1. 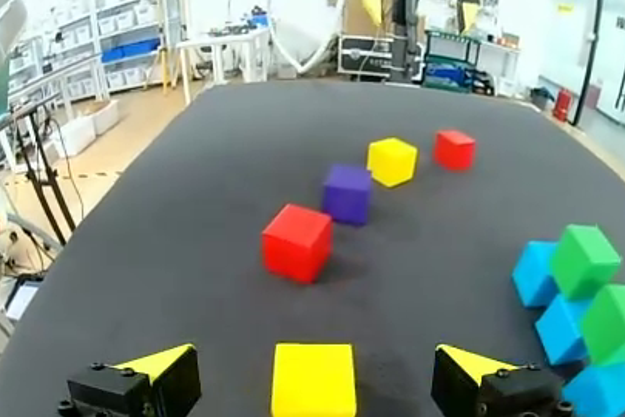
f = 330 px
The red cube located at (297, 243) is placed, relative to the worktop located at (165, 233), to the right in this shot.
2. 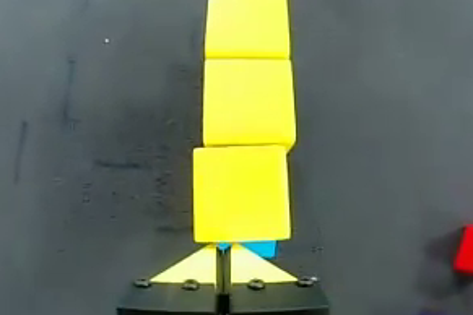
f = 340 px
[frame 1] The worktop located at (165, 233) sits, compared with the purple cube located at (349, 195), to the left in the photo.
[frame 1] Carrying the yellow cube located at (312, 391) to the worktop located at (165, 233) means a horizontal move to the left in the frame.
